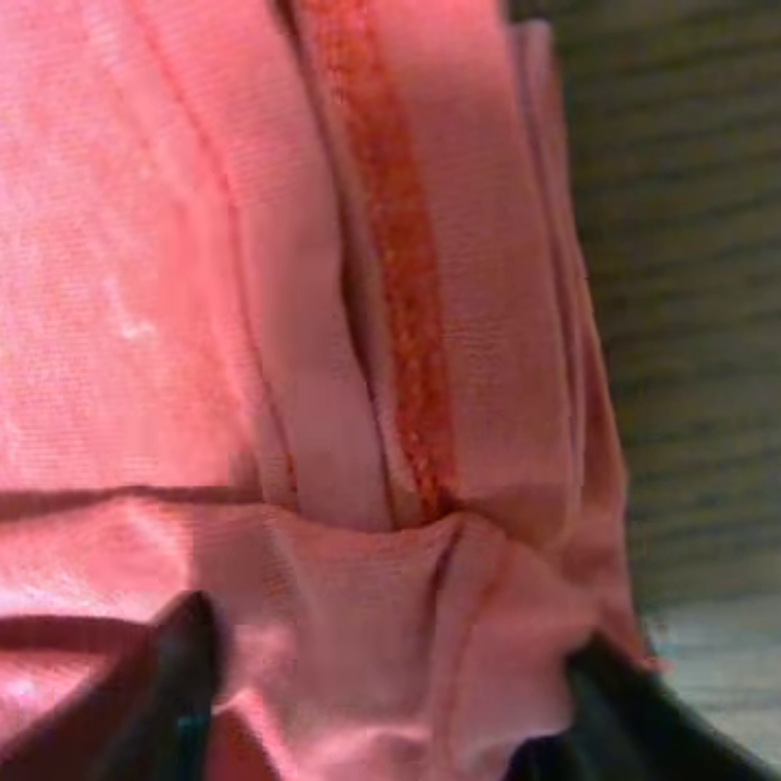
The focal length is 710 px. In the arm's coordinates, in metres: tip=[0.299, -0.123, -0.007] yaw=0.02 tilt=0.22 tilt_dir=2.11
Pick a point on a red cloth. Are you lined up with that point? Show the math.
Red cloth: pixel (137, 339)
Where the gripper would land: (358, 646)
Offset right in the picture ≈ -0.028 m
Offset up in the picture ≈ 0.042 m
Picture right, in the arm's axes = (cos(yaw), sin(yaw)) = (cos(0.02), sin(0.02)) = (1.000, 0.020)
Picture up, in the arm's axes = (-sin(yaw), cos(yaw)) = (-0.020, 1.000)
Move = offset right × picture right + offset up × picture up = -0.028 × (1.000, 0.020) + 0.042 × (-0.020, 1.000) = (-0.029, 0.041) m
Goal = tip + move = (0.299, -0.123) + (-0.029, 0.041) = (0.270, -0.082) m
Length of the move = √((-0.029)² + 0.041²) = 0.050 m
Lined up (within 0.02 m)? 0.050 ≥ 0.02, so no
